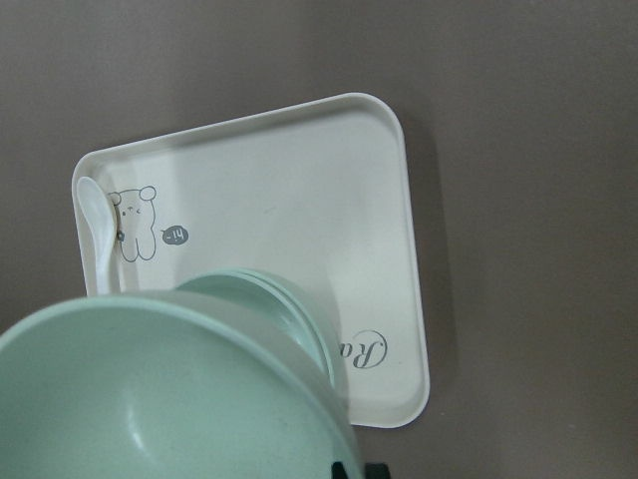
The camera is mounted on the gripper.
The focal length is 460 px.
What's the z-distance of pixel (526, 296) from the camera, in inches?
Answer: 10.7
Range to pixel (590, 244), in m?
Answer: 0.256
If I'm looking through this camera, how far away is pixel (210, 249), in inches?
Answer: 14.5
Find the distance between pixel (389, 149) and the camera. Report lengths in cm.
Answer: 29.7
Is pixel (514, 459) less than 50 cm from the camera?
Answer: yes
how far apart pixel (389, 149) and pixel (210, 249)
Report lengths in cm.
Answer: 16.5
